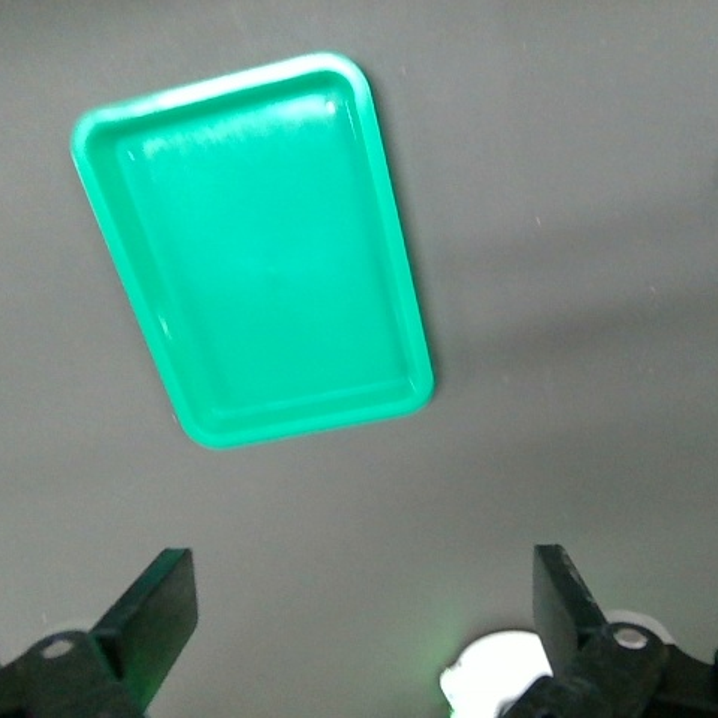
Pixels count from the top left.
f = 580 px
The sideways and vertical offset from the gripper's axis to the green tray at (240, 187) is 13.9 cm left and 19.2 cm up.
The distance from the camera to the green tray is 52.9 cm.
